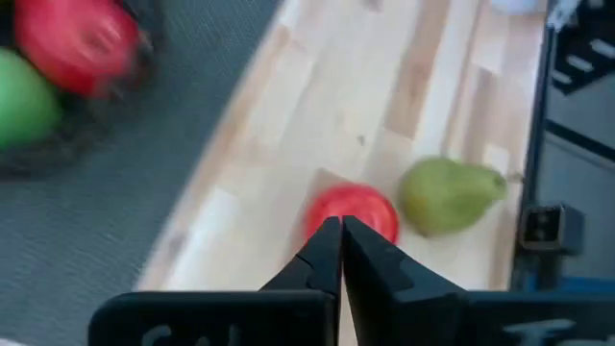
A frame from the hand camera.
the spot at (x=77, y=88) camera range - 24 centimeters.
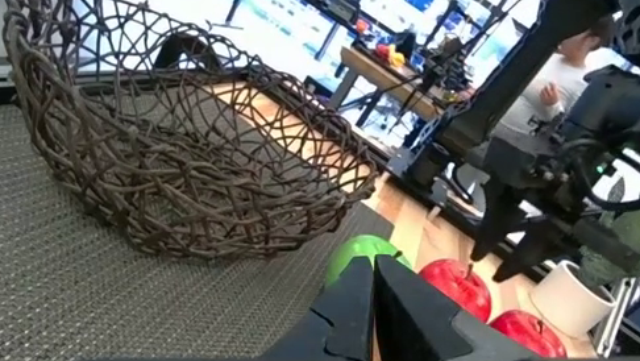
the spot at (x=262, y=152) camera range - 54 centimeters.
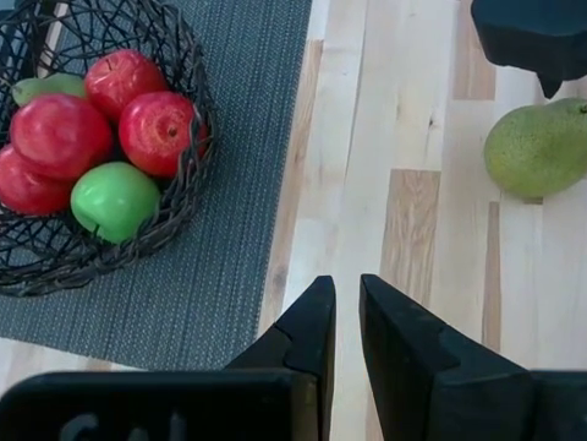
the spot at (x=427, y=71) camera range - 40 centimeters.
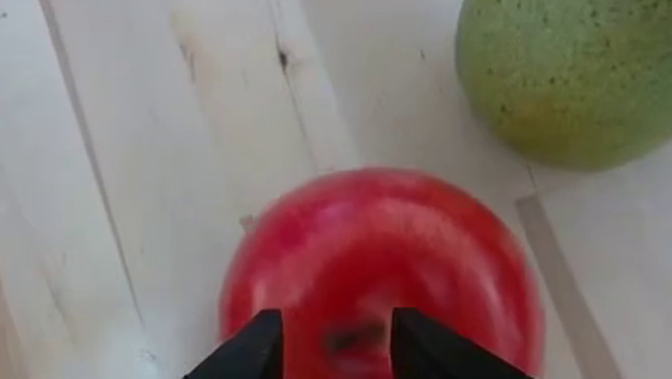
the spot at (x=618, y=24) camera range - 14 centimeters.
